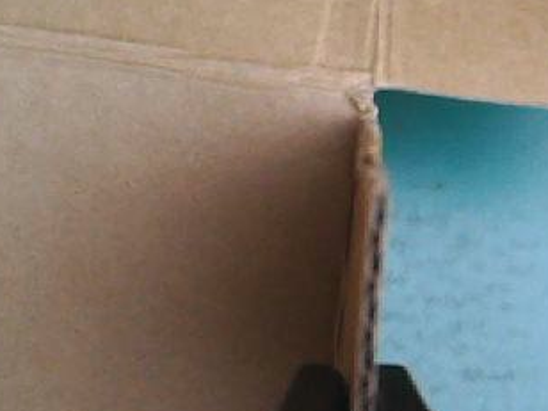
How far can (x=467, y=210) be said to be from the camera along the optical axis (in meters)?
0.229

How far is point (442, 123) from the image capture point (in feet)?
0.752

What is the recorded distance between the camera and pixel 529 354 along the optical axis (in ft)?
0.758

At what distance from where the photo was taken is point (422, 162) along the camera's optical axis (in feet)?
0.747

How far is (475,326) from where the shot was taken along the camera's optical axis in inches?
8.97

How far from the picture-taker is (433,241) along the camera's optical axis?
227 millimetres

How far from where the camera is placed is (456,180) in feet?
0.753

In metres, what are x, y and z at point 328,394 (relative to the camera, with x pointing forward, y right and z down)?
(0.108, 0.007, 0.023)

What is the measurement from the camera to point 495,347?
0.229 meters

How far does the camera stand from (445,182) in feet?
0.751
